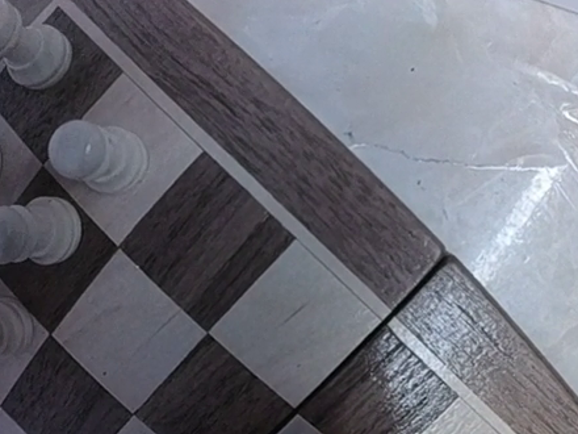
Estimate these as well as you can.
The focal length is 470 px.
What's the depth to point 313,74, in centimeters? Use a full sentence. The distance from the camera to point 313,74 is 13.2 centimeters.
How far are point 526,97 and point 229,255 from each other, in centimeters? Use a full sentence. The actual distance between point 526,97 and point 229,255 is close to 10.5 centimeters.
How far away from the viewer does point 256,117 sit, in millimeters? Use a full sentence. In camera coordinates, point 256,117 has a depth of 107 millimeters.
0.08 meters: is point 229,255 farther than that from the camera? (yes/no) yes
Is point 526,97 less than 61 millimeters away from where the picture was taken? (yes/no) no
